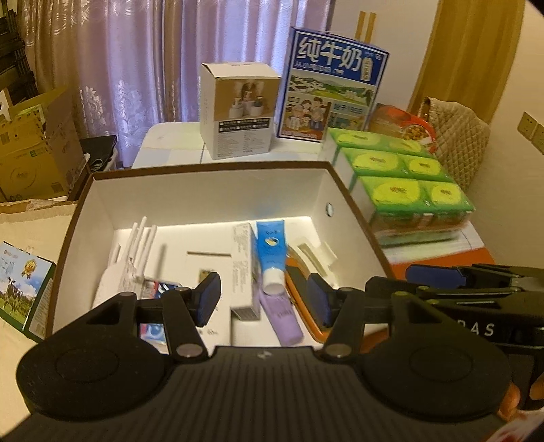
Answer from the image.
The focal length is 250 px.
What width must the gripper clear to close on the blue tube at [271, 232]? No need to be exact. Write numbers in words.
four centimetres
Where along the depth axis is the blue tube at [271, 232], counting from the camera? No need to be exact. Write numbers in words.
thirty-nine centimetres
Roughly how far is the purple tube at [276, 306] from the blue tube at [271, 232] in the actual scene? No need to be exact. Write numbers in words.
thirteen centimetres
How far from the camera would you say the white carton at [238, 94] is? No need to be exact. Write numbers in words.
forty-three centimetres
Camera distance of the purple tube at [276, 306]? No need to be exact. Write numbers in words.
thirty centimetres
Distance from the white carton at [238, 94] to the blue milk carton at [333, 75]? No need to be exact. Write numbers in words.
twenty-three centimetres
